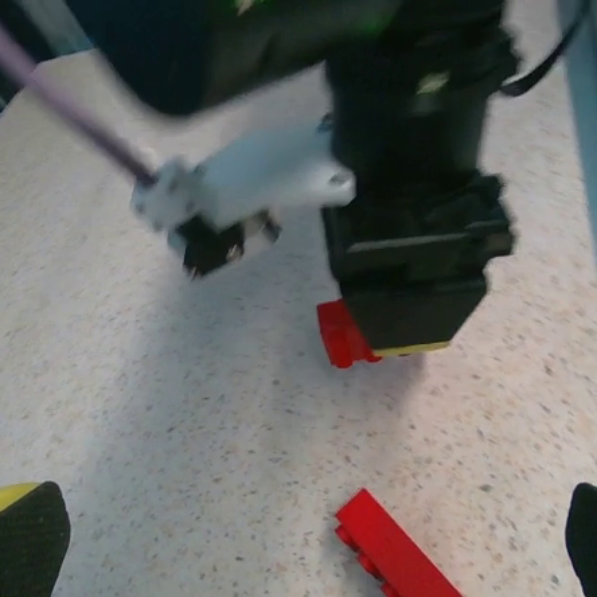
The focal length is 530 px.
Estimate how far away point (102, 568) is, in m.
0.295
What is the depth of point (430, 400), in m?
0.291
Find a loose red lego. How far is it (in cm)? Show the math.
Pixel: (402, 562)
Edges: (380, 580), (418, 546)
Size in pixels = √((418 - 380)² + (580 - 546)²) = 51 px
True size ≈ 2.2 cm
Depth = focal length × true size / size in pixels = 530 × 2.2 / 51 = 22.9 cm
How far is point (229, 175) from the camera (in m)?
0.192
